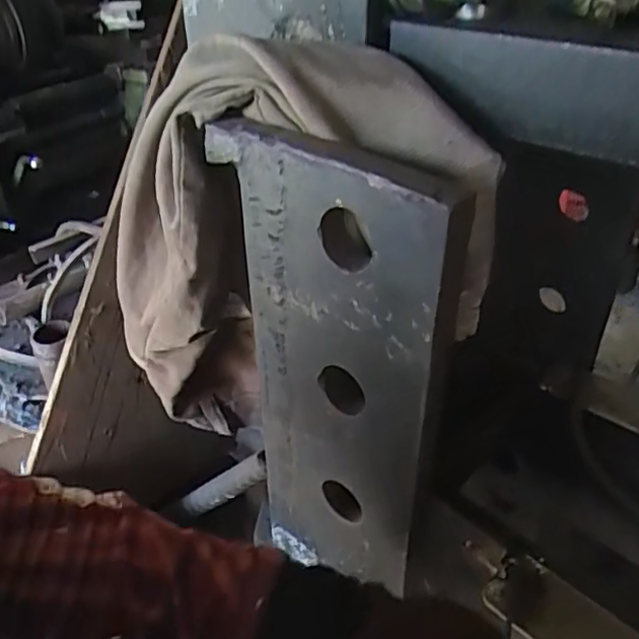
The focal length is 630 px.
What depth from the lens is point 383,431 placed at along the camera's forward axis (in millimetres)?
344

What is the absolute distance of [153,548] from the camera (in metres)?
0.30

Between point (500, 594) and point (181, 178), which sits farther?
point (500, 594)

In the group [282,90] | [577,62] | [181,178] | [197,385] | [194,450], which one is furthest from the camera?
[194,450]

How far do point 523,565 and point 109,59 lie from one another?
2.14 meters

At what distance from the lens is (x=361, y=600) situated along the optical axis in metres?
0.32

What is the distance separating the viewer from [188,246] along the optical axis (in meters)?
0.35

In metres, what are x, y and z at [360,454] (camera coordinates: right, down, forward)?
(0.024, 0.080, 0.369)

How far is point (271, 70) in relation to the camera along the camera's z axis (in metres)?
0.30

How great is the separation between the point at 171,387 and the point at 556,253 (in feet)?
1.14

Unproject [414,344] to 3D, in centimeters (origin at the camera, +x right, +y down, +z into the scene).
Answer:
(4.4, 1.1, 29.0)

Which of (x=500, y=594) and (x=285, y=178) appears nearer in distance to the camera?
(x=285, y=178)

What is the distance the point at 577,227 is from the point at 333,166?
33.4cm

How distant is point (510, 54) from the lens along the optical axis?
28.9 cm

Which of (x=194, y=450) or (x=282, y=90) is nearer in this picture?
(x=282, y=90)

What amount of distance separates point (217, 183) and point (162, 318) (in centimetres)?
10.7

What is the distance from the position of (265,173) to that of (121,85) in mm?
1935

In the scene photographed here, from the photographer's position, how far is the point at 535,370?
599 mm

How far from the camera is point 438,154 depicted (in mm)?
288

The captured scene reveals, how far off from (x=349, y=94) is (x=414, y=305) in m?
0.11

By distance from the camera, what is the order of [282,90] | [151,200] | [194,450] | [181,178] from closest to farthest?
1. [282,90]
2. [181,178]
3. [151,200]
4. [194,450]

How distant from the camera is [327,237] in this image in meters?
0.30

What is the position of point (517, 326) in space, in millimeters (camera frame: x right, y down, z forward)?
(189, 6, 598)
